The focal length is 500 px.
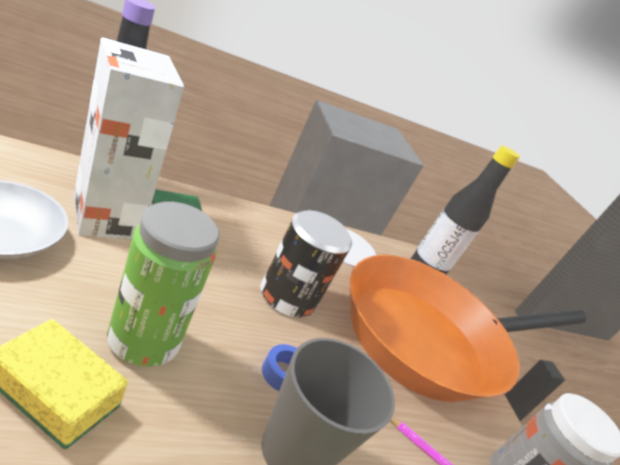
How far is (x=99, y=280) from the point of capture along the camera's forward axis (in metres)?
0.506

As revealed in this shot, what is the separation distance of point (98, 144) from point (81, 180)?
8.0 centimetres

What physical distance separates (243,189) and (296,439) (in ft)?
7.897

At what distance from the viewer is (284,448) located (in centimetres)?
38.9

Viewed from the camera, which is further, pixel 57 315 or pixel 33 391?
pixel 57 315

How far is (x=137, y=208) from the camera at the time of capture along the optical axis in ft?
1.817

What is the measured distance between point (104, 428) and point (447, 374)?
40.7 cm

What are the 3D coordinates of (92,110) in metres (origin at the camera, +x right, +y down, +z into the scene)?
(-0.225, -0.125, 0.517)

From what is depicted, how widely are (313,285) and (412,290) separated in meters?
0.229

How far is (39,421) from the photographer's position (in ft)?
1.173

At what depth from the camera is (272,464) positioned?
1.340 feet

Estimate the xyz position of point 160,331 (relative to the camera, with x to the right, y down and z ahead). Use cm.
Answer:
(-12.8, 8.5, 41.6)

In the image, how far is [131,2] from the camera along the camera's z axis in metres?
0.510

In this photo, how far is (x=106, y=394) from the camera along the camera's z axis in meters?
0.369

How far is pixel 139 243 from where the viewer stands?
0.383 meters
